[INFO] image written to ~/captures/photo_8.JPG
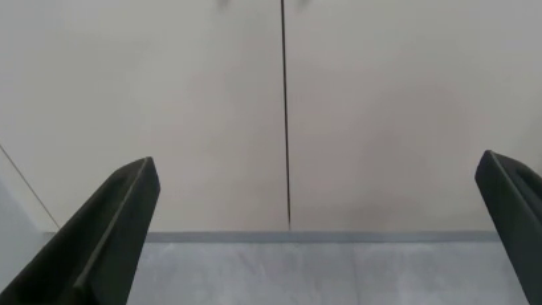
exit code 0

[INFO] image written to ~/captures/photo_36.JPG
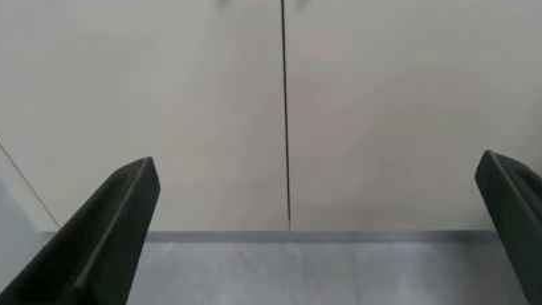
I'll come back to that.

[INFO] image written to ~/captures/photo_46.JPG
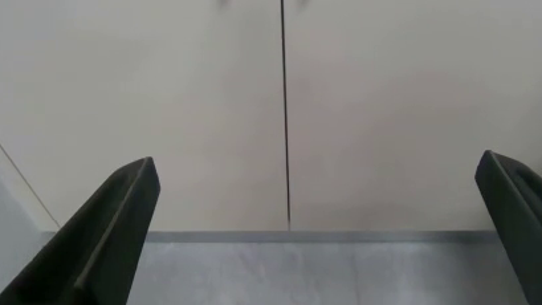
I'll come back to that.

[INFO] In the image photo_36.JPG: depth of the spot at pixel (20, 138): 56.1 centimetres
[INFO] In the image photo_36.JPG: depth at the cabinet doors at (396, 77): 49.4 centimetres
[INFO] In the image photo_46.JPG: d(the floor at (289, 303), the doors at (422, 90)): 41.9 centimetres
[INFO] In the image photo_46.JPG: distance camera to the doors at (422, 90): 50.8 centimetres
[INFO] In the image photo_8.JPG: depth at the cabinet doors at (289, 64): 48.3 centimetres
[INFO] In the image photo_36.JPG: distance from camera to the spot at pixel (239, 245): 80.2 centimetres
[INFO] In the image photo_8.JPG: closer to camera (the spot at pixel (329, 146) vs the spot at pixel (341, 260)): The spot at pixel (329, 146)
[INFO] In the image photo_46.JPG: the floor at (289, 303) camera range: 72.2 centimetres
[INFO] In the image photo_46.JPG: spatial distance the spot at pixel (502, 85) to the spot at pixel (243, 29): 30.7 centimetres
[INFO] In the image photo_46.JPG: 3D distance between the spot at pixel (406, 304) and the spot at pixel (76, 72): 60.9 centimetres
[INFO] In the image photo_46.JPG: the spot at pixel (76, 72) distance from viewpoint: 49.4 centimetres
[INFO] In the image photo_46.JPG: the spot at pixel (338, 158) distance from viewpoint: 58.7 centimetres
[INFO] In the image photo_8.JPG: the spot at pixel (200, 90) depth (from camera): 50.9 centimetres
